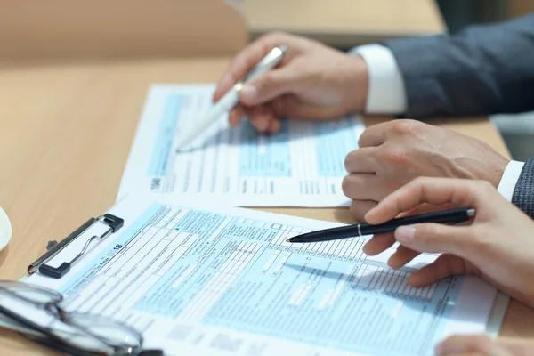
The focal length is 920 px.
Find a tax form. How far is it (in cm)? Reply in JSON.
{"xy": [238, 156], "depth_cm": 86.4}
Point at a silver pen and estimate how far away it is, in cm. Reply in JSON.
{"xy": [228, 99], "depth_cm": 90.3}
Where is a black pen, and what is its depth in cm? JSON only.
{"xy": [385, 225], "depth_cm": 68.3}
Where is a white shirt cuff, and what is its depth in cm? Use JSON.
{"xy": [383, 80], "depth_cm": 92.2}
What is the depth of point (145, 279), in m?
0.685
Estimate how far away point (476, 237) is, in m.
0.654
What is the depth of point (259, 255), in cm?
70.9
